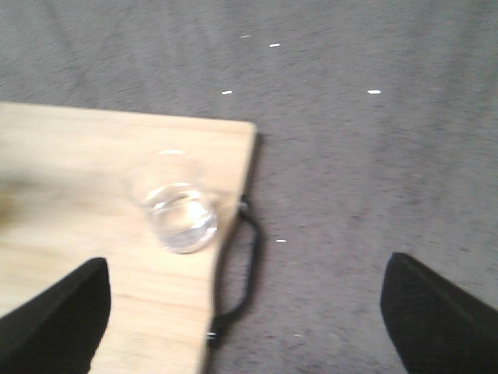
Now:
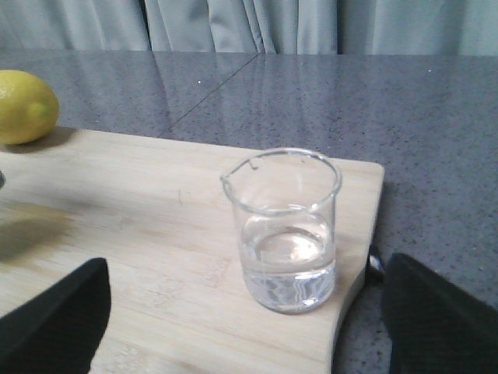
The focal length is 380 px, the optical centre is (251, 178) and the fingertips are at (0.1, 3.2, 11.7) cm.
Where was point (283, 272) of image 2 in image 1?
[179, 230]
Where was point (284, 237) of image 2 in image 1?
[176, 205]
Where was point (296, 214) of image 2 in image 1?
[180, 190]
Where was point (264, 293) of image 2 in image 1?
[169, 244]
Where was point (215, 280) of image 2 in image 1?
[136, 236]
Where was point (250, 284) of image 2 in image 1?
[160, 239]
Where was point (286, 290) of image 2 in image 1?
[183, 240]
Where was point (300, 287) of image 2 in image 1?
[192, 237]
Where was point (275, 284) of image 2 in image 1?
[175, 238]
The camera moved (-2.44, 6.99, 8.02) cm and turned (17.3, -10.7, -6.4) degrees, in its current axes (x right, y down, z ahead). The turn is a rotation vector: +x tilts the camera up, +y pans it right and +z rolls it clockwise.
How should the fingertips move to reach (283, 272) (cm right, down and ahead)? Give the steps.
In image 1: (179, 230)
Lens distortion: small
Corrected for the turn = (179, 230) rotated by (-17.3, 10.7, 6.4) degrees = (236, 348)
Disparity in y = 348 - 272 = 76 px
Pixels from centre = 348 - 178 = 170 px
Depth = (focal length × move down - pixels from centre × move ahead) / disparity = (380 × 6.99 - 170 × 8.02) / 76 = (2656.2 - 1363.4) / 76 = 1292.8 / 76 = 17.0 cm
Right of the camera = (x - centre x) × depth / focal length = (283 - 251) × 17.0 / 380 = 1.4 cm
Down from the camera = (y - centre y) × depth / focal length = (272 - 178) × 17.0 / 380 = 4.2 cm
From the fingertips = (right, down, depth) - fingertips = (1.4, 4.2, 17.0) - (0.1, 3.2, 11.7) = (1.3, 1.0, 5.3) cm
Between the fingers? no
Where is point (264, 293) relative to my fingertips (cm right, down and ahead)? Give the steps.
In image 1: (169, 244)
Lens distortion: small
Corrected for the turn = (169, 244) rotated by (-17.3, 10.7, 6.4) degrees = (223, 363)
Disparity in y = 363 - 293 = 70 px
Pixels from centre = 363 - 178 = 185 px
Depth = (focal length × move down - pixels from centre × move ahead) / disparity = (380 × 6.99 - 185 × 8.02) / 70 = (2656.2 - 1483.7) / 70 = 1172.5 / 70 = 16.8 cm
Right of the camera = (x - centre x) × depth / focal length = (264 - 251) × 16.8 / 380 = 0.6 cm
Down from the camera = (y - centre y) × depth / focal length = (293 - 178) × 16.8 / 380 = 5.1 cm
From the fingertips = (right, down, depth) - fingertips = (0.6, 5.1, 16.8) - (0.1, 3.2, 11.7) = (0.5, 1.9, 5.1) cm
Between the fingers? no
